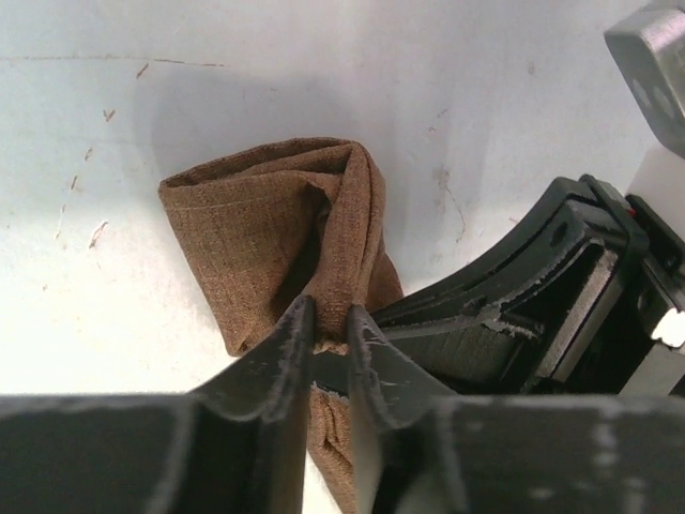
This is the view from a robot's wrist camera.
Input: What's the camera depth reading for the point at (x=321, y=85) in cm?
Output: 18.6cm
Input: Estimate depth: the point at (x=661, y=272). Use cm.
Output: 11.7cm
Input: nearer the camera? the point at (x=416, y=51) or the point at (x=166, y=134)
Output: the point at (x=166, y=134)
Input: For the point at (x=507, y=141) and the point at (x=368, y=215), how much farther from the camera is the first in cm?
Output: 7.6cm
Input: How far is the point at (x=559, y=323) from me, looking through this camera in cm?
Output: 13.0cm
